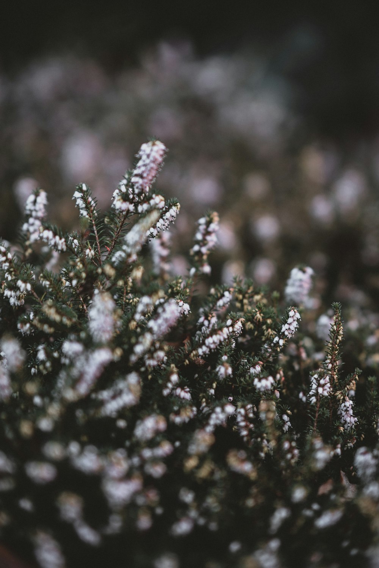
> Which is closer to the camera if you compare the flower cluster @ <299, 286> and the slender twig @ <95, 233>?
The slender twig, I think.
